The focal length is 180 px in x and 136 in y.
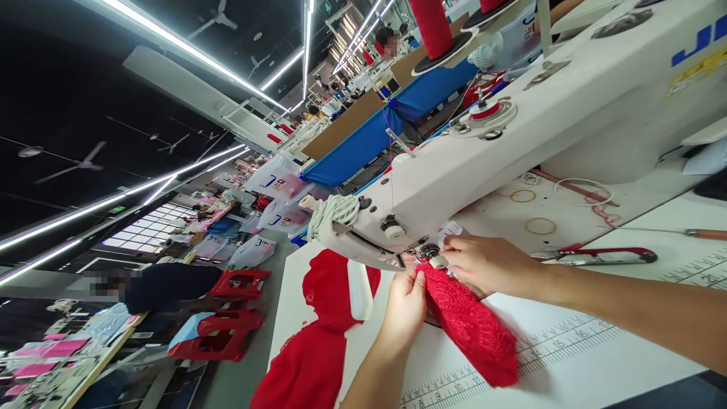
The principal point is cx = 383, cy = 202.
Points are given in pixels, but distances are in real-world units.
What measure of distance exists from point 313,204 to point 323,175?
1.418m

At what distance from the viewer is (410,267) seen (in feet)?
0.934

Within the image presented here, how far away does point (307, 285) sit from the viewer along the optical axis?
37.4 cm

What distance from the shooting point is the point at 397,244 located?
18.7cm

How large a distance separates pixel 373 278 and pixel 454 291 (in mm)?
165

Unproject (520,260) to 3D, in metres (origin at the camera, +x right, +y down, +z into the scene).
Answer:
(0.154, 0.086, 0.203)

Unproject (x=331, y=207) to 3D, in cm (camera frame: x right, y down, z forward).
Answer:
(-5.0, 0.6, 17.2)

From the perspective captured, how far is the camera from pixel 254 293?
6.602ft

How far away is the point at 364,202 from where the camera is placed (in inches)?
7.05

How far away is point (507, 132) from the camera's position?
0.137 m

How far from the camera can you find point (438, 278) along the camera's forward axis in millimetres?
277

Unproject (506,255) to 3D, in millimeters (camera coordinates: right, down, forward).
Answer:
(143, 81, 210)

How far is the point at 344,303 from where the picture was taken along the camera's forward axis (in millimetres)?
327

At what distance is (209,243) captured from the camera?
4.187m
